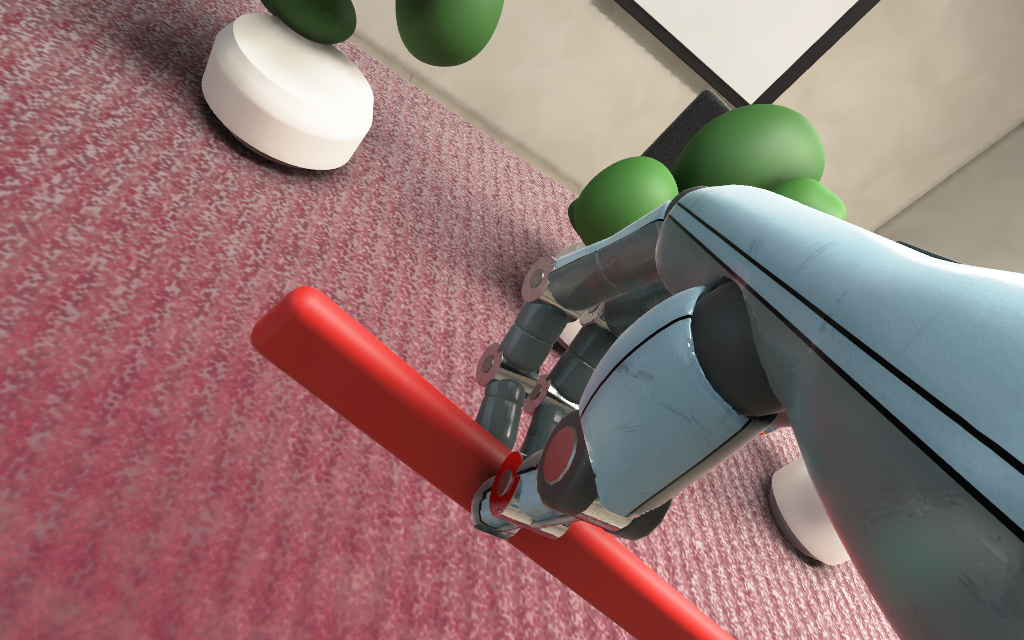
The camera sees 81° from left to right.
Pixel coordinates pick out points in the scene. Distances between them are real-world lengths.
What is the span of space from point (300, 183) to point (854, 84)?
3.469 metres

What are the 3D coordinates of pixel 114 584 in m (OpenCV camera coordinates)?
(-0.320, 0.213, 0.484)

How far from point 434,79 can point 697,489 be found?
2.878 m

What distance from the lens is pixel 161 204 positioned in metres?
0.744

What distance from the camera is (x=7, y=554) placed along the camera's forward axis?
455 mm

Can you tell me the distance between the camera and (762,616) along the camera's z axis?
0.979 m

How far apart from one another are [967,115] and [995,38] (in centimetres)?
42.8

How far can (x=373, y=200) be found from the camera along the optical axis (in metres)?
1.024

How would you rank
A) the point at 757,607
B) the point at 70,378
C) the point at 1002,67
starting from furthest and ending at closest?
the point at 1002,67 → the point at 757,607 → the point at 70,378

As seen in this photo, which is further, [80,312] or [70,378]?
[80,312]

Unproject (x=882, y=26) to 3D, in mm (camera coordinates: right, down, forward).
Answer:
(1936, -1534, 3141)

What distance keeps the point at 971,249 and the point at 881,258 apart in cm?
421.4

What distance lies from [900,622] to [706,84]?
3.698 m

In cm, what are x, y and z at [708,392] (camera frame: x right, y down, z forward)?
(3.4, 1.2, 10.3)

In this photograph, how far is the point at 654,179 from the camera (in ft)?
2.840

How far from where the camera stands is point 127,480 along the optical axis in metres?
0.535

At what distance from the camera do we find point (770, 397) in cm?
10.1

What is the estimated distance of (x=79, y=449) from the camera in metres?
0.527

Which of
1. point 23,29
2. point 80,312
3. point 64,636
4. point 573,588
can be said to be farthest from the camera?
point 23,29

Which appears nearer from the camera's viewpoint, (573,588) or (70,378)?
(573,588)

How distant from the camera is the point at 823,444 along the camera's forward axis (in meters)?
0.072

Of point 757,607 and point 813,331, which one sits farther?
point 757,607

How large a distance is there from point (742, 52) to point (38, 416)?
3.338m
